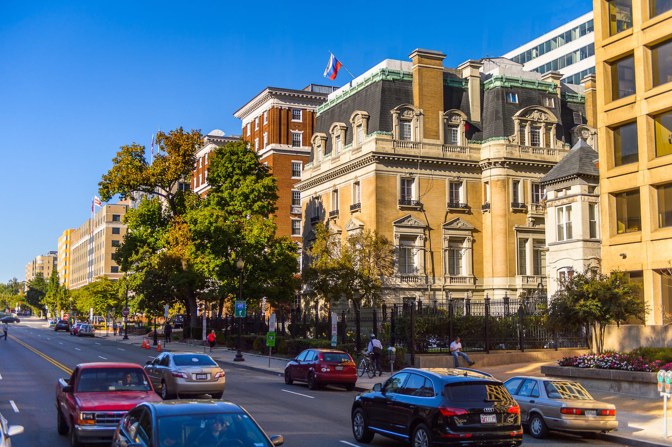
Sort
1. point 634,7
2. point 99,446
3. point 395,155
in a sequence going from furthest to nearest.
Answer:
1. point 395,155
2. point 634,7
3. point 99,446

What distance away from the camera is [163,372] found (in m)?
20.8

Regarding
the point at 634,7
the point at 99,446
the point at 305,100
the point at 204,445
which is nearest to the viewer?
the point at 204,445

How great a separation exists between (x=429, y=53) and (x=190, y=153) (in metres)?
22.8

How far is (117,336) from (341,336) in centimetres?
4916

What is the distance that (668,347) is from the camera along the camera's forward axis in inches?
896

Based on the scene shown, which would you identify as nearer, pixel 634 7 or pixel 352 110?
pixel 634 7

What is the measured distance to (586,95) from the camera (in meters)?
58.2

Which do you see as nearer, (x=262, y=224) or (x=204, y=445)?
(x=204, y=445)

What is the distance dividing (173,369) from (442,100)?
38827 millimetres

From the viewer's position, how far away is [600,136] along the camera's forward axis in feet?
100

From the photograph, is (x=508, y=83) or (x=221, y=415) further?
(x=508, y=83)

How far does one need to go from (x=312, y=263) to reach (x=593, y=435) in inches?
1382

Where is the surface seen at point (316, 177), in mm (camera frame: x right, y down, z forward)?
(-1793, -4229, 59594)

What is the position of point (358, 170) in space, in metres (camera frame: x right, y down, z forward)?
(1.84, -4.31, 53.06)

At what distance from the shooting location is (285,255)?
51594 millimetres

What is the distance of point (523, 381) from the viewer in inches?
688

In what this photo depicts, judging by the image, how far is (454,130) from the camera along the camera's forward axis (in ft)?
178

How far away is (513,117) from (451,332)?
27.7 metres

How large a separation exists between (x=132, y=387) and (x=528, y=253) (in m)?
44.0

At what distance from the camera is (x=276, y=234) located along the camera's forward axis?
70.1m

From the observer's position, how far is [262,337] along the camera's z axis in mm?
45562

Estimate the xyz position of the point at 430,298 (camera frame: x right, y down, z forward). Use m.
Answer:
(7.30, 5.78, 50.62)
